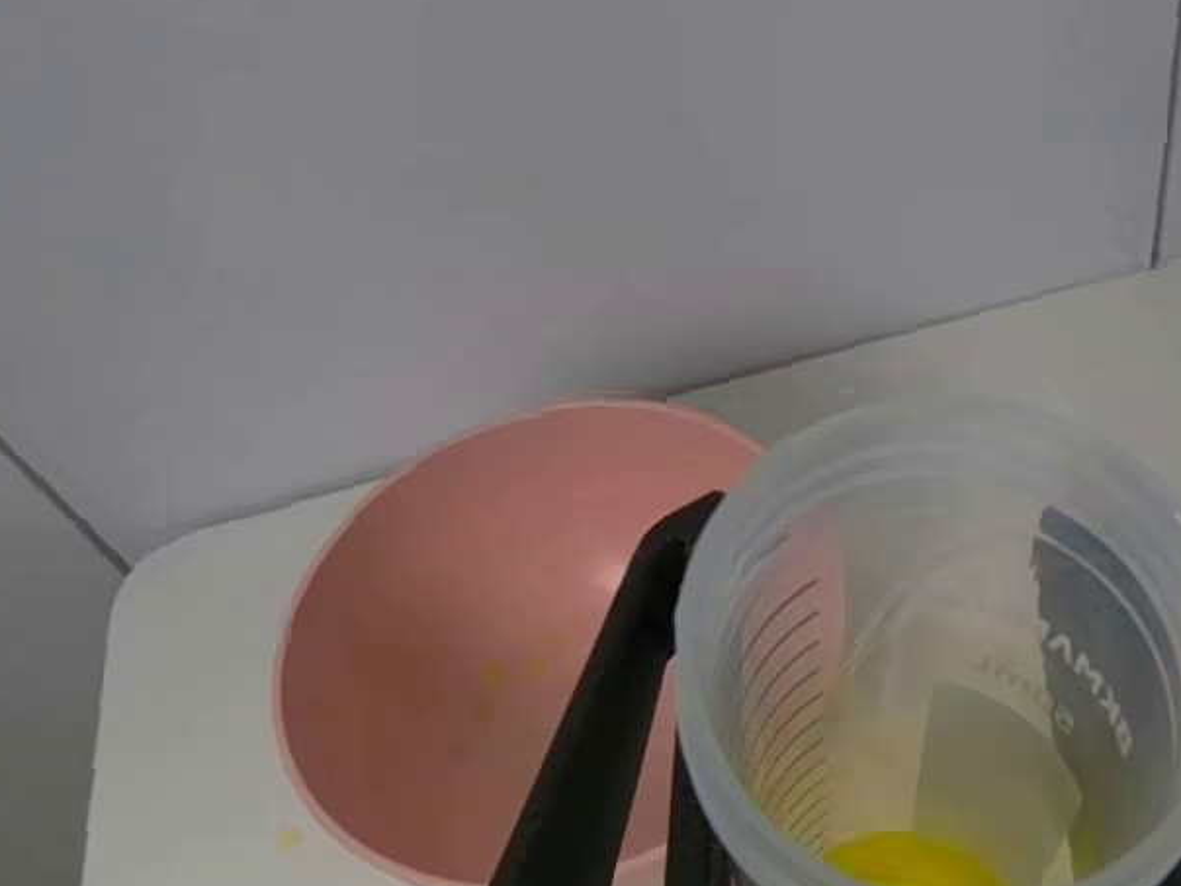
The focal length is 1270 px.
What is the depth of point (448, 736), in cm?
38.3
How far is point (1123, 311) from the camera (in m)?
0.47
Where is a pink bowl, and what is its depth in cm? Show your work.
Pixel: (456, 589)
Edge pixels: (332, 833), (602, 402)
Size in the image = √((602 − 332)² + (833 − 402)²) = 509 px
Real size ≈ 14.2 cm
Depth = focal length × real size ÷ size in the image = 1270 × 14.2 ÷ 509 = 35.4 cm
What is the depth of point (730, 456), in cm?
35.6
